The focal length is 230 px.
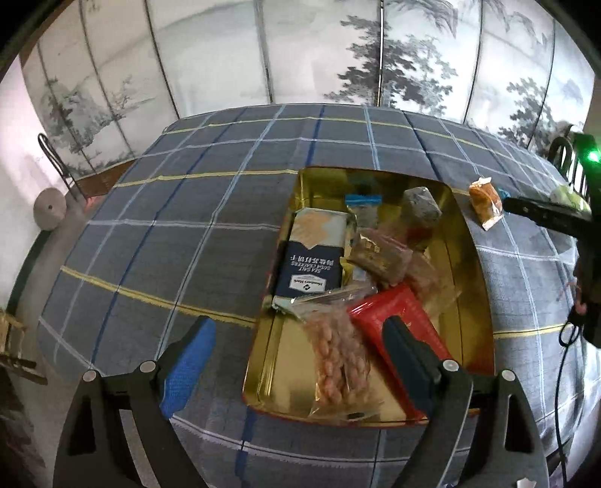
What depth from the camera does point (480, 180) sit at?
9.57 inches

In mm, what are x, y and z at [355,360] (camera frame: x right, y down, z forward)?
(41, 77, 154)

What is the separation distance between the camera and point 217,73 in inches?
30.42

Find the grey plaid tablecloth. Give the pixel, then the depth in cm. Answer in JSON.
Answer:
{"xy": [188, 233], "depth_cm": 26.8}

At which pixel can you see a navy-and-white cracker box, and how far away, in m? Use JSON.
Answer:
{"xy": [312, 259], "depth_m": 0.210}

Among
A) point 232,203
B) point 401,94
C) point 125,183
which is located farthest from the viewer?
point 401,94

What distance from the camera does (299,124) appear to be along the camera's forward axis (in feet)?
1.404

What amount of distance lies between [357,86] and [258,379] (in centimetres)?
107.5

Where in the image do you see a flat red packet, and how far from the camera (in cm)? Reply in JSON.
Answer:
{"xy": [416, 318], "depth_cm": 16.3}

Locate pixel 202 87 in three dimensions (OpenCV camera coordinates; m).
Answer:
(-0.464, -0.802, 0.823)

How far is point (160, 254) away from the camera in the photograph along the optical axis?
25.3 cm

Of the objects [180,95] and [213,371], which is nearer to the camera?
[213,371]

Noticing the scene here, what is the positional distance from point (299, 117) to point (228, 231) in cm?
34.7

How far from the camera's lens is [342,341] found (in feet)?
0.527

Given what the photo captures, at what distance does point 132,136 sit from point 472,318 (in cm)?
165.9

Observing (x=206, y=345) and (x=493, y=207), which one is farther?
(x=493, y=207)

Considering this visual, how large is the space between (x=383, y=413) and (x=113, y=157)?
73.53 inches

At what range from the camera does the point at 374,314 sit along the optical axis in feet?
0.532

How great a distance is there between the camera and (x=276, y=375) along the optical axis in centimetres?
16.9

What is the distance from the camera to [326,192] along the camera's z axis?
0.267 metres
